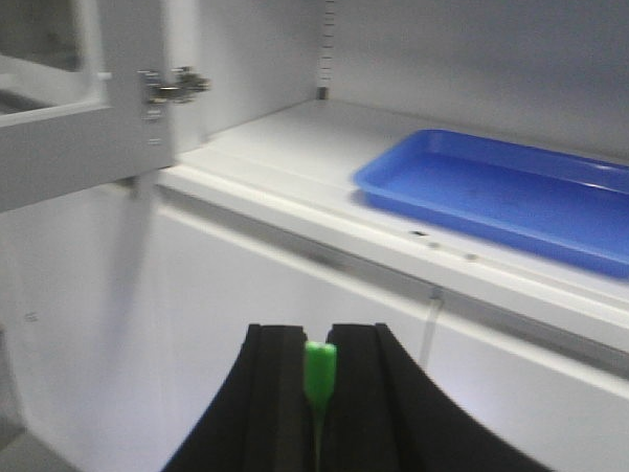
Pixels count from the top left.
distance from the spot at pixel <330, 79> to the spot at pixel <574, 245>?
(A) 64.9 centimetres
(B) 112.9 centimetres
A

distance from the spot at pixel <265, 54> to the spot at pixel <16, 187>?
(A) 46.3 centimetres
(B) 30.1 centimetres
A

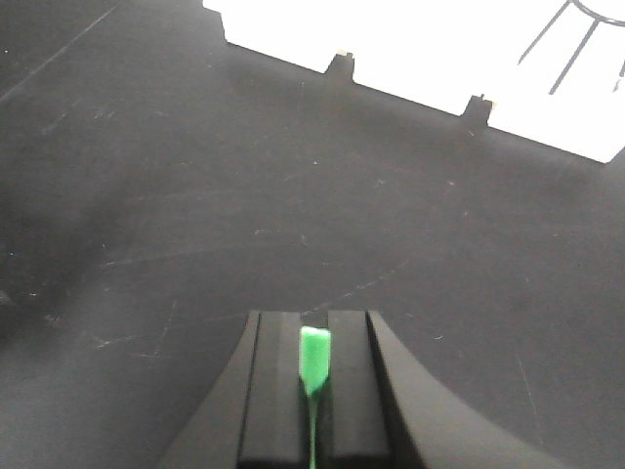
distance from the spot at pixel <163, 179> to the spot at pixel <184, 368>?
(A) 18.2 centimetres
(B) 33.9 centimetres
A

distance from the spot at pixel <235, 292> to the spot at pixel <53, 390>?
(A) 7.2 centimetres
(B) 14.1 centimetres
B

